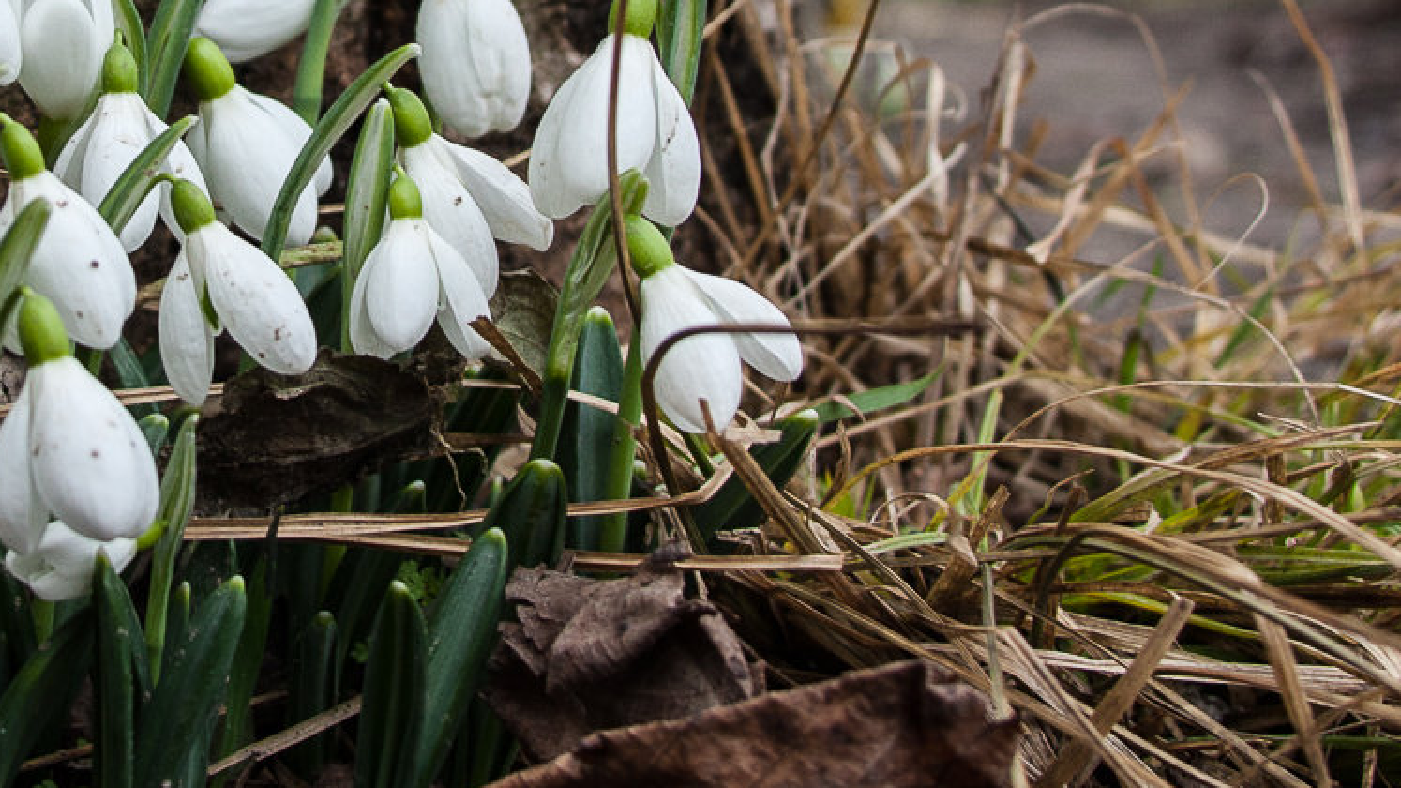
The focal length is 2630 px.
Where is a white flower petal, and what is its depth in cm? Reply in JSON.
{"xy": [87, 454], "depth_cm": 24.2}
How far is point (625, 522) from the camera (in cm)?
30.4
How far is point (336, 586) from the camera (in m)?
0.309
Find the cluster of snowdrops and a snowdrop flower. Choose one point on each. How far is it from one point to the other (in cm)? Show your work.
Cluster of snowdrops: at (94, 241), depth ≈ 25.4 cm
Snowdrop flower: at (64, 468), depth ≈ 24.2 cm
Difference in the image plane ≈ 2.1 cm
Depth difference = 25.4 - 24.2 = 1.2 cm
Distance = √(difference in the image plane² + depth difference²) = √(2.1² + 1.2²) = 2.4 cm
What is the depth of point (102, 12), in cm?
28.3
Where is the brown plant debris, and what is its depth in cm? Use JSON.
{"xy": [610, 657], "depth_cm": 27.6}
